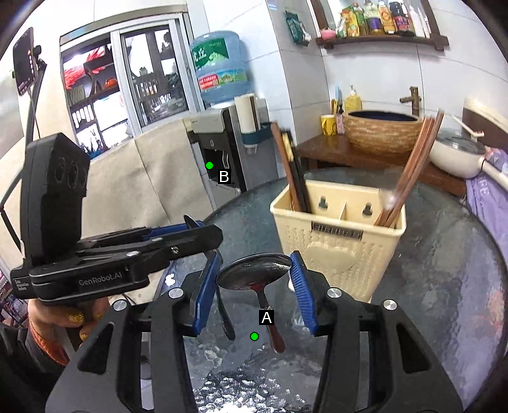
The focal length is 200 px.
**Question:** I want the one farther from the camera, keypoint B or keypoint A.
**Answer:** Keypoint B.

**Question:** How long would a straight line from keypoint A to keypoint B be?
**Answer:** Around 102.0 centimeters.

